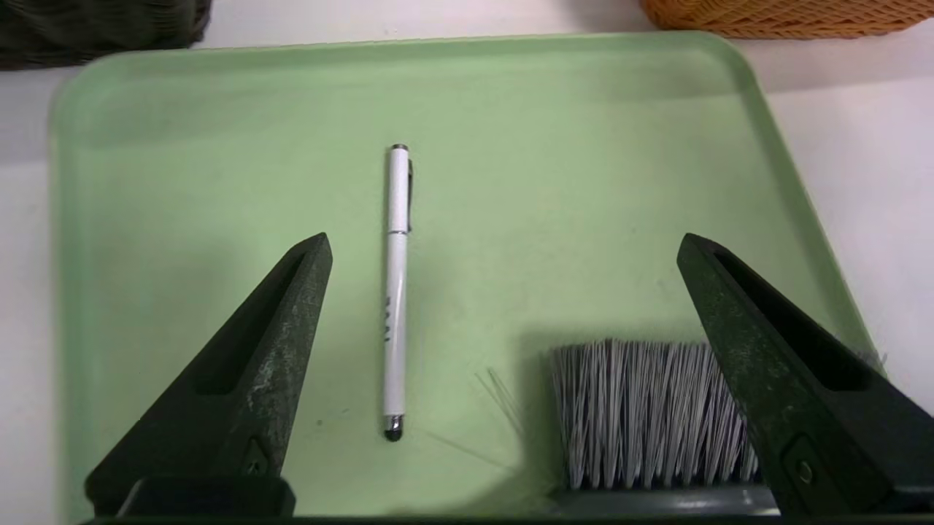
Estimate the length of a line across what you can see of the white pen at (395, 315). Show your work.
Real size ≈ 14.0 cm
Opposite edges: (391, 440), (401, 144)
Size in pixels = √((401 - 391)² + (440 - 144)²) = 296 px
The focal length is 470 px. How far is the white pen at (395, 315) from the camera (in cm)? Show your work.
Depth = focal length × real size / size in pixels = 470 × 14.0 / 296 = 22.2 cm
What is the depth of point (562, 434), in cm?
20.0
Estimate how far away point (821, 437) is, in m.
0.070
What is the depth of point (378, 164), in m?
0.238
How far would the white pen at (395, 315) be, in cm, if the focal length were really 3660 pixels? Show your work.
Depth = focal length × real size / size in pixels = 3660 × 14.0 / 296 = 173.1 cm
